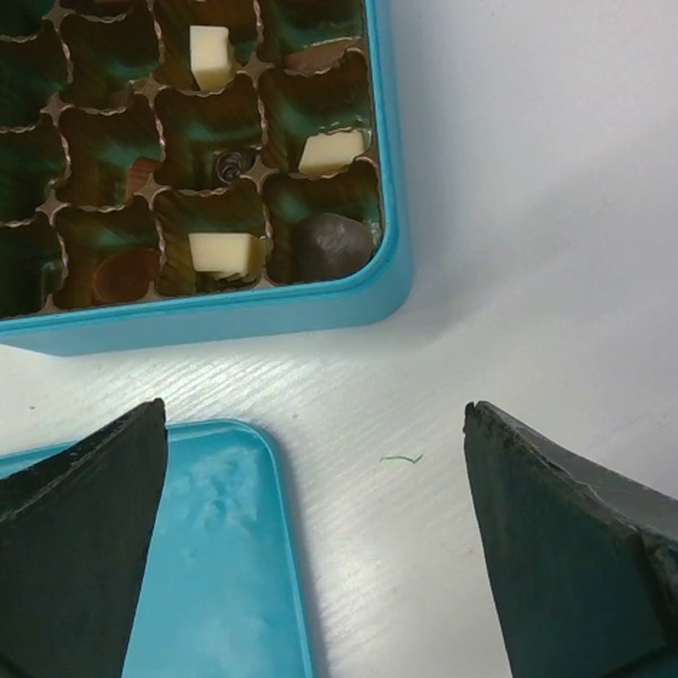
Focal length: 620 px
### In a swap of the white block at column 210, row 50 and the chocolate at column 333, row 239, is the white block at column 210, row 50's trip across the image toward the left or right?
right

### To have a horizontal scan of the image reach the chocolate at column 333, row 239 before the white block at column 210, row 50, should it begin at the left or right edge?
right

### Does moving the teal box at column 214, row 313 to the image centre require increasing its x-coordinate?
yes

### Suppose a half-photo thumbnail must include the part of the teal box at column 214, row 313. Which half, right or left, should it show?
left

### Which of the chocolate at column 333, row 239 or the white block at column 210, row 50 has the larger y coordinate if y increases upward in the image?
the white block

